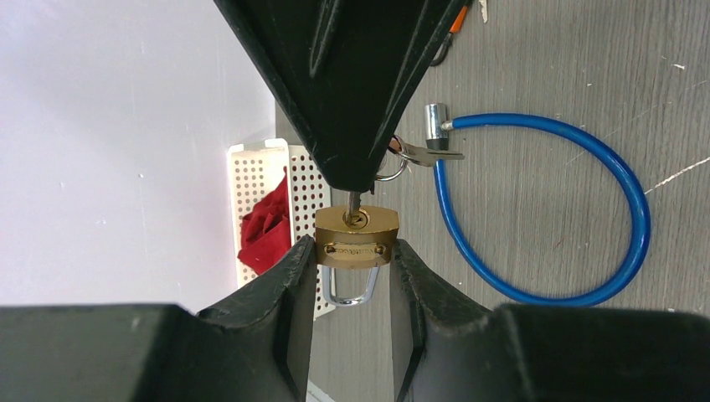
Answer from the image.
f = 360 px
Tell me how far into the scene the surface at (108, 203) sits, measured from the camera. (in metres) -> 0.558
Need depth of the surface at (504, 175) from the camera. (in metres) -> 0.371
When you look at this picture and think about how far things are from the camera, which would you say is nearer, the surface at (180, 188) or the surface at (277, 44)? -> surface at (277, 44)
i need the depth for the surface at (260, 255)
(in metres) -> 0.587
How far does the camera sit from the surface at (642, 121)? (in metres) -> 0.283
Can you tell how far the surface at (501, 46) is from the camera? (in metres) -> 0.359
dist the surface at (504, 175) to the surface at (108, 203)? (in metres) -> 0.569
